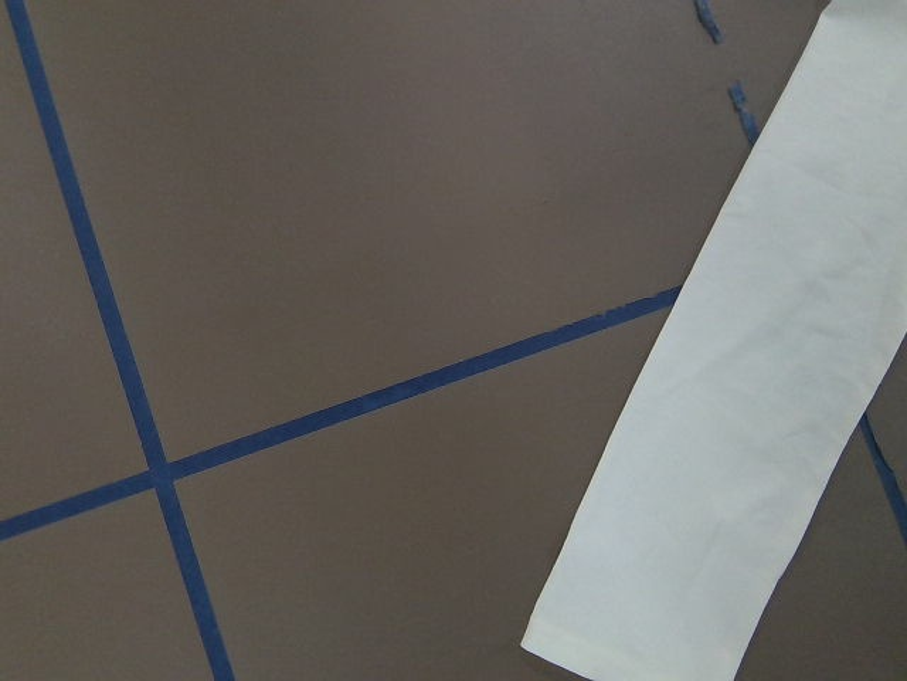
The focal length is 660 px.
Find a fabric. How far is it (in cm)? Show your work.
Pixel: (773, 353)
Endpoints: (676, 304), (867, 400)
Size in the image = sqrt((867 - 676)^2 + (400 - 304)^2) = 214 px
Physical size ≈ 13.0 cm
Distance = focal length * physical size / size in the image = 660 * 13.0 / 214 = 40.1 cm
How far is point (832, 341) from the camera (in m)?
0.399
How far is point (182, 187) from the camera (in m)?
0.370
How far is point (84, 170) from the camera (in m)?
0.366
